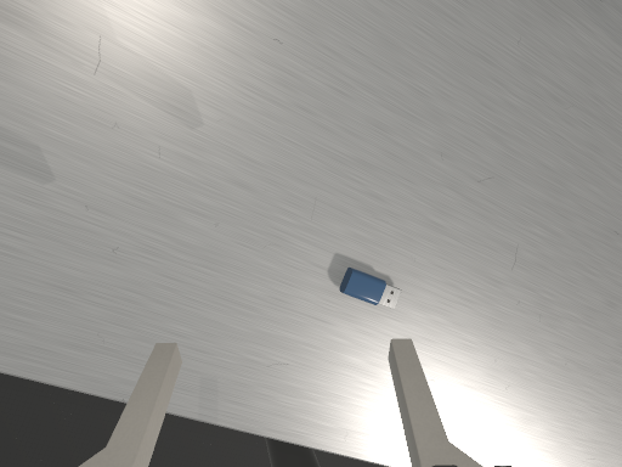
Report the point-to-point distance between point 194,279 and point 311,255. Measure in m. Approx. 0.06 m.
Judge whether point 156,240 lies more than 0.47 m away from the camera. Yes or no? No.
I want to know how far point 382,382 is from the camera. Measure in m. Approx. 0.24 m.
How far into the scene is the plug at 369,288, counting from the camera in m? Approx. 0.22 m.
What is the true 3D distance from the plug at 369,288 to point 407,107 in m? Approx. 0.10 m.
